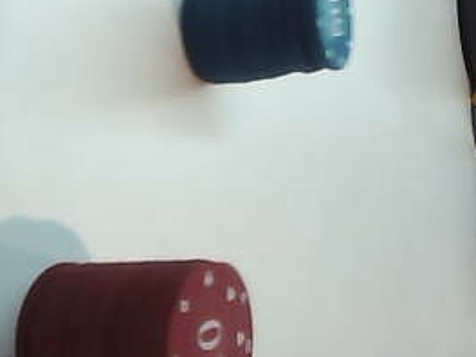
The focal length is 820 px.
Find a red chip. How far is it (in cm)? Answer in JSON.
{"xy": [161, 329], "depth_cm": 19.0}
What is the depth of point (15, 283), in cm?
21.3
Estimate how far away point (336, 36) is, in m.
0.287
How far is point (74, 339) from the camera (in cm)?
20.3
